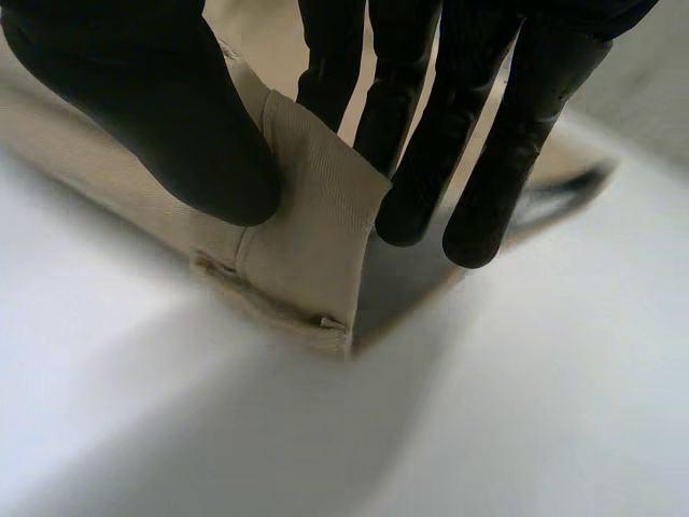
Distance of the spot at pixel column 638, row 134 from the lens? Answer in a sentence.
That's 55.6 cm.
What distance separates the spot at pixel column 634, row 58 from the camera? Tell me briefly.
Looks like 53.3 cm.
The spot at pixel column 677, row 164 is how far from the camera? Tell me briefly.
Roughly 54.3 cm.
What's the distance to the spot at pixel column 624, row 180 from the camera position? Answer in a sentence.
The camera is 49.0 cm from the spot at pixel column 624, row 180.
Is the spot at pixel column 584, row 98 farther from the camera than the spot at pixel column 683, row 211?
Yes.
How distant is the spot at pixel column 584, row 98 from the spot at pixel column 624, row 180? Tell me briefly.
Just about 15.8 cm.
